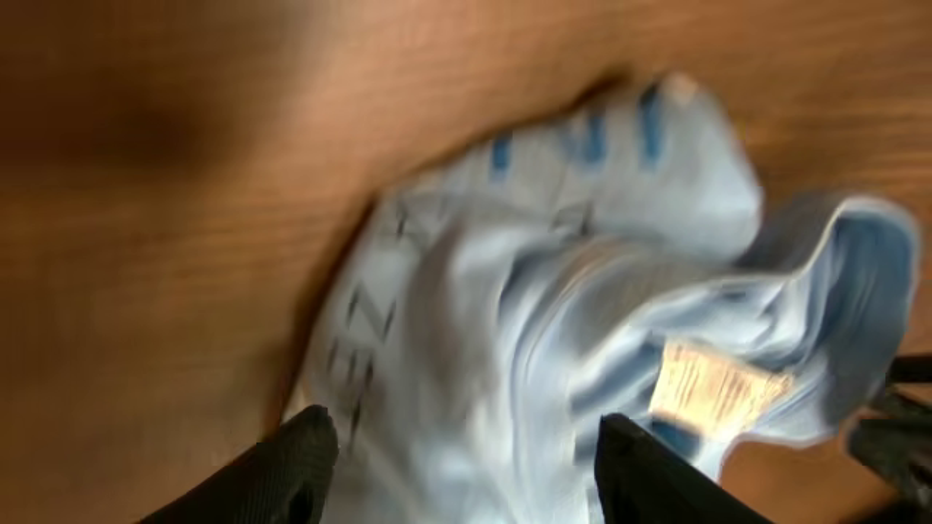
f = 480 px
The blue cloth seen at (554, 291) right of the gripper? yes
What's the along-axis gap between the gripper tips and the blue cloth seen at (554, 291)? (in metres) around 0.056 m
